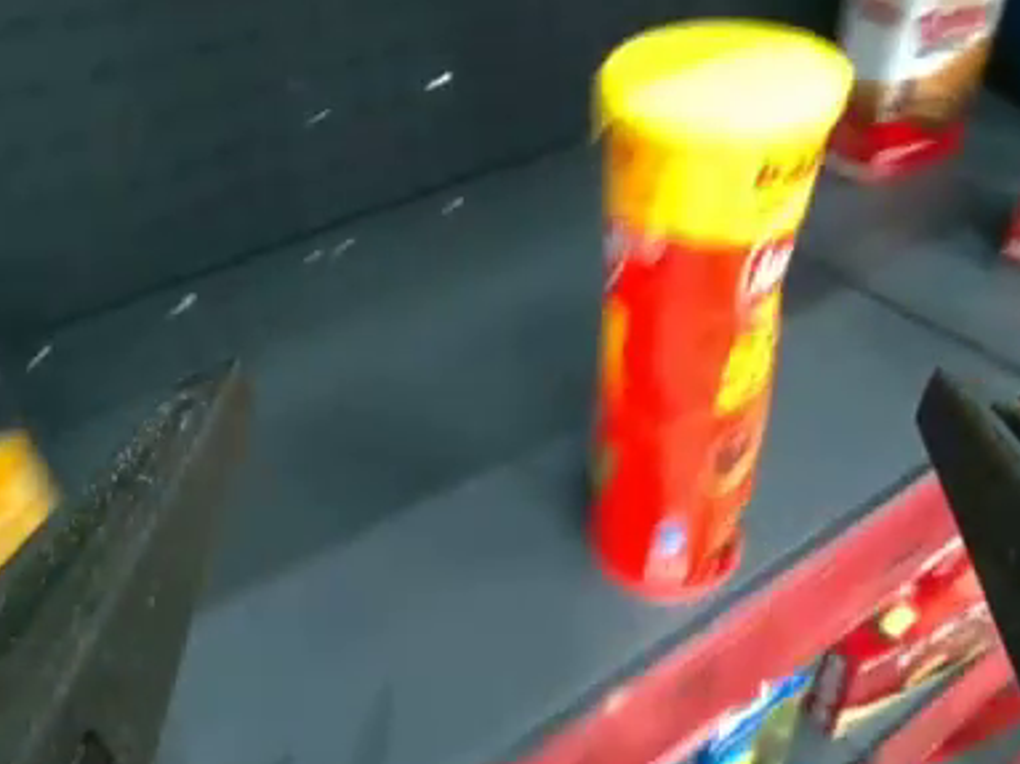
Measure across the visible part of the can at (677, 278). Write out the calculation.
Physical span ≈ 20.5 cm
Edge pixels: (609, 571), (738, 22)
Span in pixels = √((738 − 609)² + (571 − 22)²) = 564 px
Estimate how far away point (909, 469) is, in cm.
40.6
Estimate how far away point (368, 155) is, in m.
0.477
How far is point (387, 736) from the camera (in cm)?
31.0
